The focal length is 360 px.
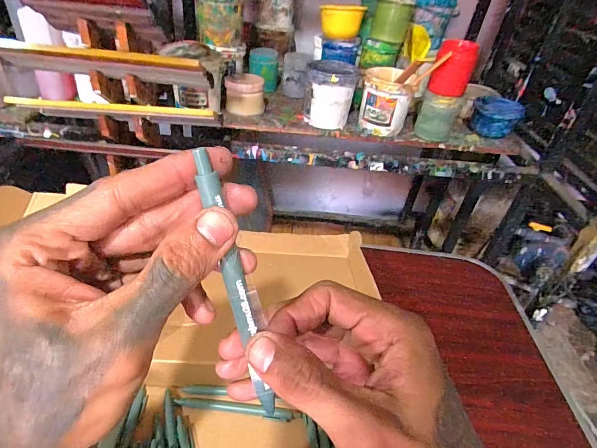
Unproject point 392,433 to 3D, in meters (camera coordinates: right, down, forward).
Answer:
(0.036, 0.081, 0.140)

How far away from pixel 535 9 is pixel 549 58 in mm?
138

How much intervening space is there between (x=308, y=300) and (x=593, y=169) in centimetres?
75.8

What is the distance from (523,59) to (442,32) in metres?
0.204

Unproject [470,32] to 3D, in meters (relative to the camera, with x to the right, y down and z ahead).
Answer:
(0.527, -0.590, 1.172)

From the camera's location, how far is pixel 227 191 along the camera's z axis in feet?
0.538

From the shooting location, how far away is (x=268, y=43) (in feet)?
3.674

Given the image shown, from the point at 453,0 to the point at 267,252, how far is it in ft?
2.597

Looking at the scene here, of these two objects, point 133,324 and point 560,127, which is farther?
point 560,127

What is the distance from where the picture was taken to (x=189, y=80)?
612 millimetres

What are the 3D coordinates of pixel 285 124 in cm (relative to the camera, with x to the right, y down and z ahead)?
(-3.3, -23.3, 86.0)

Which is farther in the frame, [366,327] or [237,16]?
[237,16]

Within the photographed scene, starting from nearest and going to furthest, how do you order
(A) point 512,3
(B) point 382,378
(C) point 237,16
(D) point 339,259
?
(B) point 382,378, (D) point 339,259, (C) point 237,16, (A) point 512,3

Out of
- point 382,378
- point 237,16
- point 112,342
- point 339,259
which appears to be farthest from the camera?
point 237,16

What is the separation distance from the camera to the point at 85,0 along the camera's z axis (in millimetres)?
541

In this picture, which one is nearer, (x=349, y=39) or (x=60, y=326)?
(x=60, y=326)

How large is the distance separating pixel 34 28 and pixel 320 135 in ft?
2.054

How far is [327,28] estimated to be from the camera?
2.915ft

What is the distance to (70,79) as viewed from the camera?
32.43 inches

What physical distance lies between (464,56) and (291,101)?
1.360 feet

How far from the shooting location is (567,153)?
0.765 m

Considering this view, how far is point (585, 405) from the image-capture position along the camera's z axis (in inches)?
41.37

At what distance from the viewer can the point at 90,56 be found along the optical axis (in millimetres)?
599
